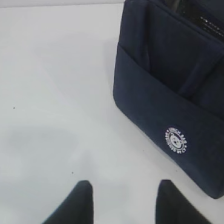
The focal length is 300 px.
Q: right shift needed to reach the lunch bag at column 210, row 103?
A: Yes.
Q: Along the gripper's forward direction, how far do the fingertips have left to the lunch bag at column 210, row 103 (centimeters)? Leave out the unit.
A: 19.6
